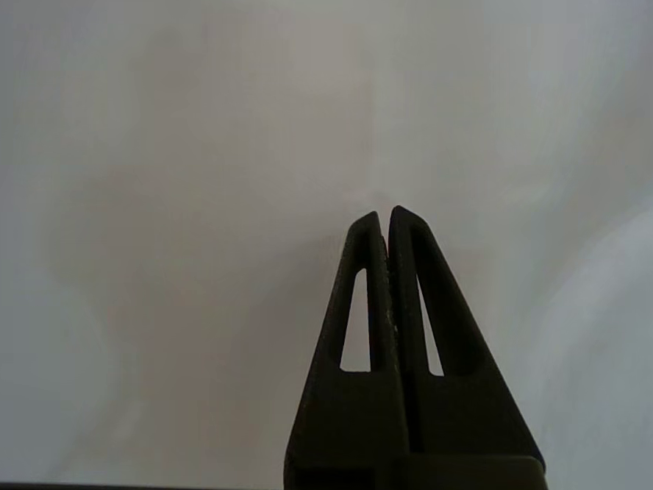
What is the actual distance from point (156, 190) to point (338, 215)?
8.1 cm

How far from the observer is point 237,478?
0.198m

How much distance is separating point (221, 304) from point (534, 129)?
14.5 cm

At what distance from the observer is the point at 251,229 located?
200 mm

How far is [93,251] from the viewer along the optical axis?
0.208 meters

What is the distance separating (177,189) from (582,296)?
168mm

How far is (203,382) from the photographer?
196 millimetres

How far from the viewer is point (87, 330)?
0.205 m

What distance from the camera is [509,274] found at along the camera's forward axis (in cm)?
18.0

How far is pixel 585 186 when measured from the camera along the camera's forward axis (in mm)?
183

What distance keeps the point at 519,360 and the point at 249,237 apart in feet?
0.382

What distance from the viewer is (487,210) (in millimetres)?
186

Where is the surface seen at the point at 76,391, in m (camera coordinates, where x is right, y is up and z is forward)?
(-0.106, -0.062, 0.206)

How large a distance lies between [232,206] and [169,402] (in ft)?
0.279

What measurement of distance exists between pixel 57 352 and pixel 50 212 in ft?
0.201

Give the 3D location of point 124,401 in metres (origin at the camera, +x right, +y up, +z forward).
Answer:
(-0.084, -0.065, 0.202)

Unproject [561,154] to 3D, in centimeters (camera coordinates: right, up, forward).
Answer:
(9.3, 3.6, 18.7)

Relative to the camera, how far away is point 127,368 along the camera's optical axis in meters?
0.202
